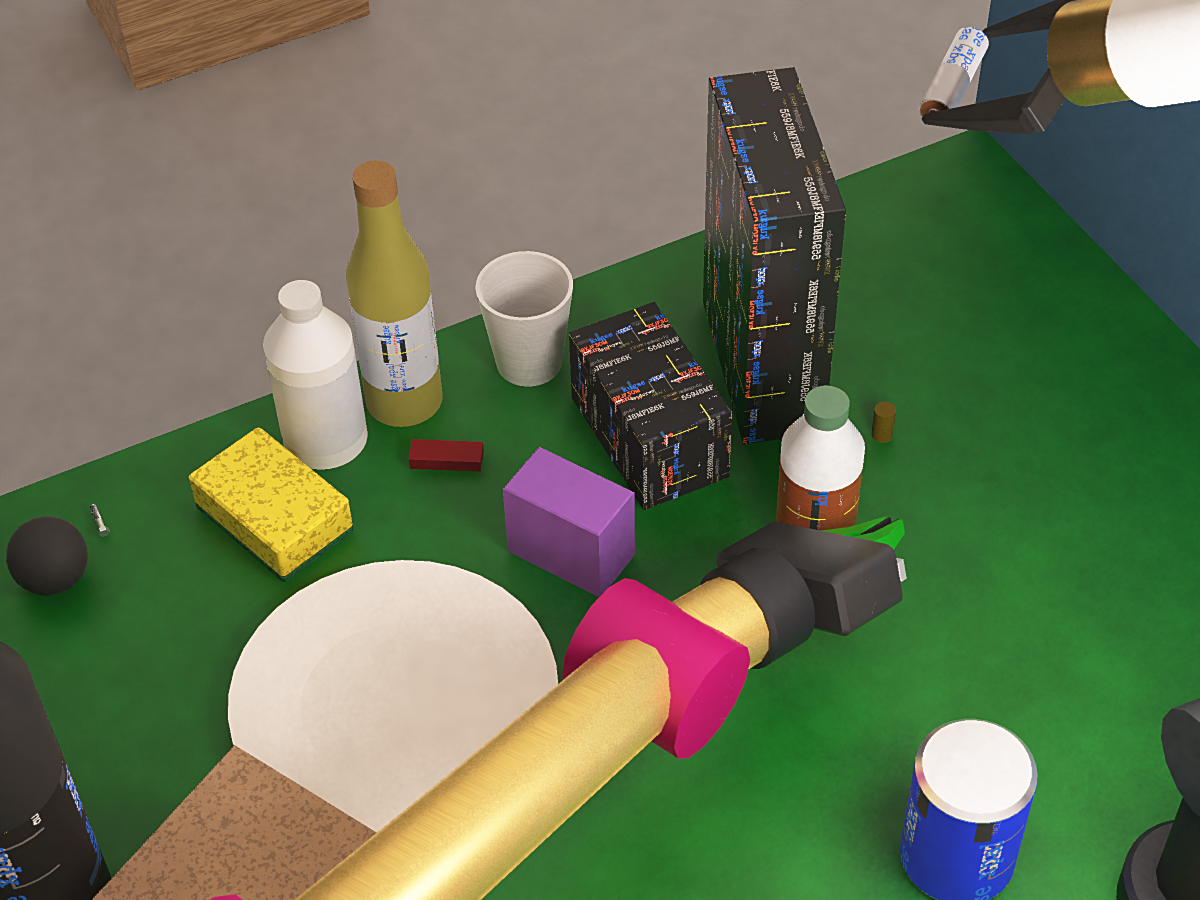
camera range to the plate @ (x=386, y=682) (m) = 1.4
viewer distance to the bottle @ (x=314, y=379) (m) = 1.5
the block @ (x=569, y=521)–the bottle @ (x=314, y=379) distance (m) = 0.2
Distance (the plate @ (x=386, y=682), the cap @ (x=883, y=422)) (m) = 0.4
